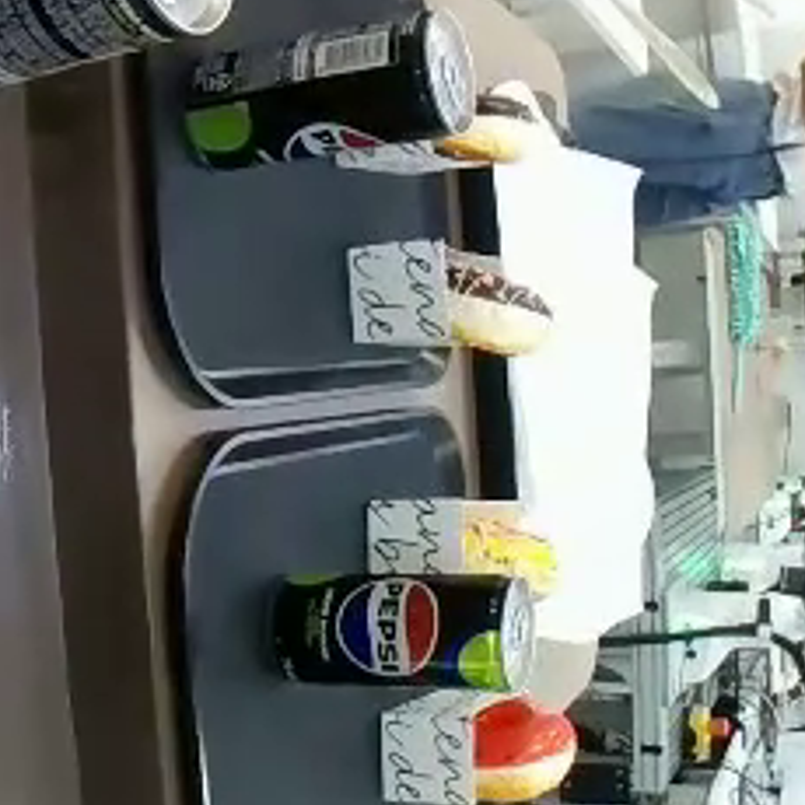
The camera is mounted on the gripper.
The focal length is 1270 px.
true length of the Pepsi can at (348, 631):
117 millimetres
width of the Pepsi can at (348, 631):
48 millimetres
